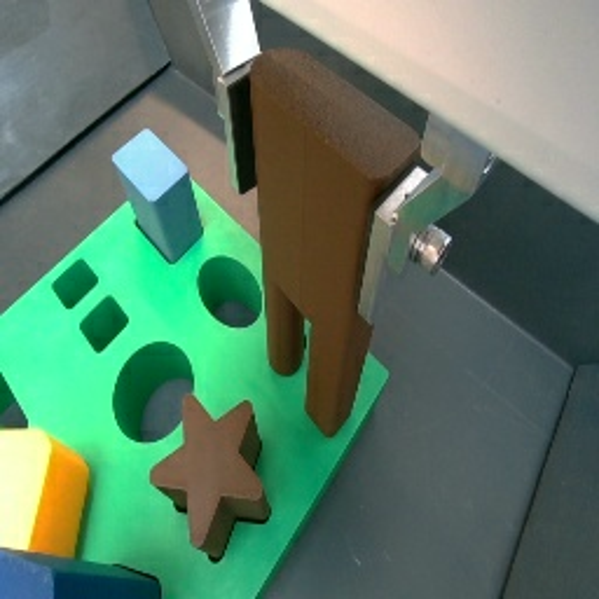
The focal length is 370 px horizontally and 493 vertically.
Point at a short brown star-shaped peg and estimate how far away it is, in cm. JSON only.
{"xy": [211, 469], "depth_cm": 17.0}
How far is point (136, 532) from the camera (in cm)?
20.5
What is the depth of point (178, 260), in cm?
27.9
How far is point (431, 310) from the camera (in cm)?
31.9
